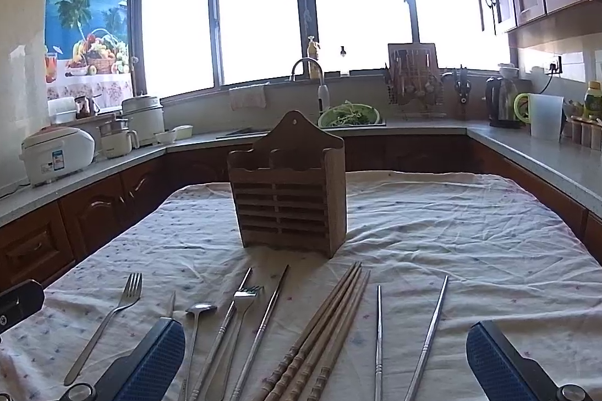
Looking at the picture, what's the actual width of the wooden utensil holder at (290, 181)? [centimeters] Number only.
15.7
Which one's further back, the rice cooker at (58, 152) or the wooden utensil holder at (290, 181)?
rice cooker
